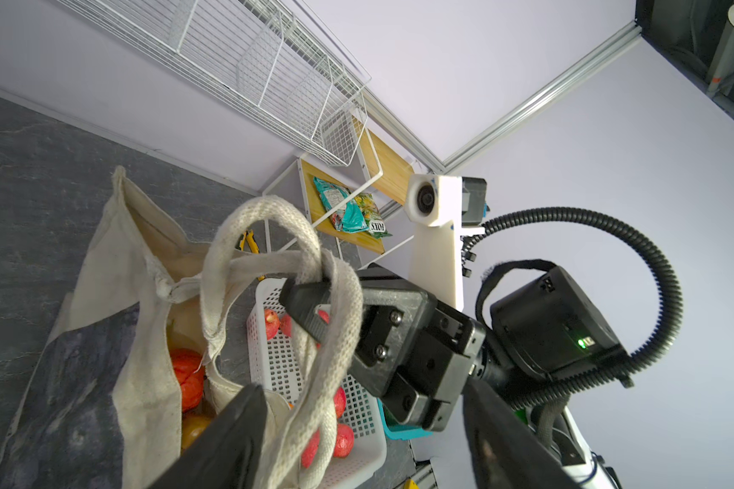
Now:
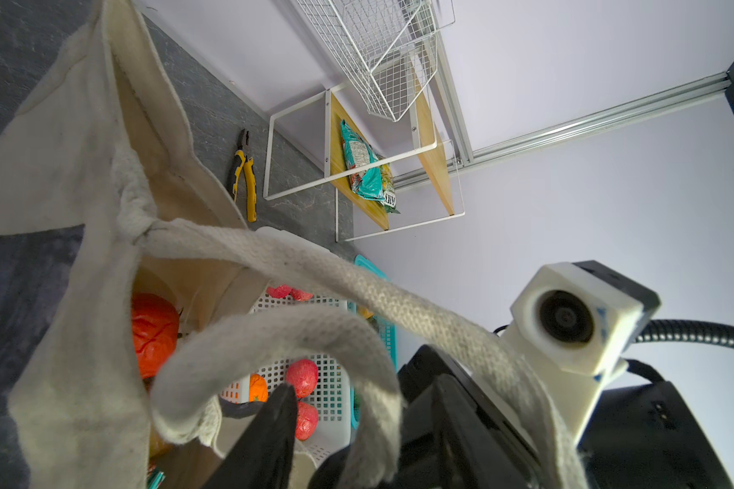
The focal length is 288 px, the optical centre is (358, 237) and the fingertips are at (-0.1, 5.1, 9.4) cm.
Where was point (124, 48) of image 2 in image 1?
[135, 202]
